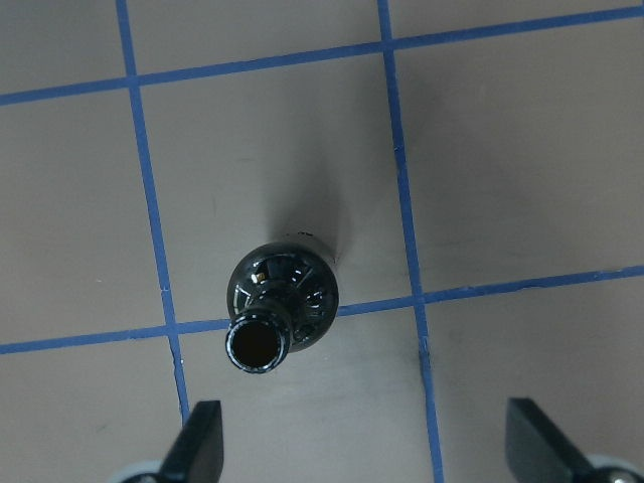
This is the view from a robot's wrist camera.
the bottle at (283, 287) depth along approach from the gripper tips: 11 centimetres
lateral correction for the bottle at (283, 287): left
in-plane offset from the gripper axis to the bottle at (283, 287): 4 centimetres left, then 2 centimetres up
